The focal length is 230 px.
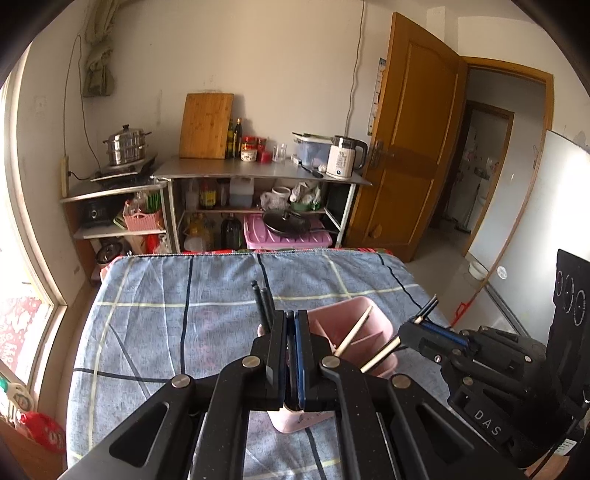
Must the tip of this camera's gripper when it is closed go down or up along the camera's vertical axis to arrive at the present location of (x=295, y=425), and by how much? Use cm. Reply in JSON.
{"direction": "down", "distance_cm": 18.1}

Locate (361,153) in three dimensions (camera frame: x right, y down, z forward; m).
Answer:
(0.396, -0.598, 1.152)

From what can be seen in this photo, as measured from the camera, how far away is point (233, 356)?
323mm

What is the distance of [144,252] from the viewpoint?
1.315 m

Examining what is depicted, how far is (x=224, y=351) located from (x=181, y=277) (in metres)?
0.205

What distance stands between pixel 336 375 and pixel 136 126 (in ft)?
5.548

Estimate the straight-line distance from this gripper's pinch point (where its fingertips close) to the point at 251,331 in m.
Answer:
0.260

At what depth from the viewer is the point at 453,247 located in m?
2.456

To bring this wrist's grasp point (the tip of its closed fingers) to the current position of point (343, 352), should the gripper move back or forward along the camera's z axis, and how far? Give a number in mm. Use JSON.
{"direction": "forward", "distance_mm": 101}

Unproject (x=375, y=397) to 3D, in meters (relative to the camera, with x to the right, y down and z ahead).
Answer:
(0.030, 0.050, 0.067)

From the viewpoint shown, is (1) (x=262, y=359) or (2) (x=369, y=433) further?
(1) (x=262, y=359)

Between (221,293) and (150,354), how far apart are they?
186 mm

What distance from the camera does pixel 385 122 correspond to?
1.113 meters

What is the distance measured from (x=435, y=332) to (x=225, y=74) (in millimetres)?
1597

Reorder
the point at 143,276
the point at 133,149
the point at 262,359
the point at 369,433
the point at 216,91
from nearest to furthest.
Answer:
the point at 369,433, the point at 262,359, the point at 143,276, the point at 133,149, the point at 216,91

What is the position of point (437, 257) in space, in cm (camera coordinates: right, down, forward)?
(161.4, -1.6, 216.4)

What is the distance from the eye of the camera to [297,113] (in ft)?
4.265

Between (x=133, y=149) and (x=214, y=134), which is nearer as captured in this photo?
(x=133, y=149)

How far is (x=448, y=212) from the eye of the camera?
9.332 feet

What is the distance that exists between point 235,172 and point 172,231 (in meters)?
0.475

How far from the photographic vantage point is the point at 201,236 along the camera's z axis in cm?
143.5

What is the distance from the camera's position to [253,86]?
1.130m

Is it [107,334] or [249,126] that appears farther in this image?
[249,126]

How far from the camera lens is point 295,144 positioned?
142.2 centimetres

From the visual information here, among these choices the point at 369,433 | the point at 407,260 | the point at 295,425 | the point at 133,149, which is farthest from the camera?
the point at 407,260

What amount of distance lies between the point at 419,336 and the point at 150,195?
4.213ft

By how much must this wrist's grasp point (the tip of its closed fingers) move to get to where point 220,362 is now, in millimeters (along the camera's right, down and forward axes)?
(-110, 124, 179)
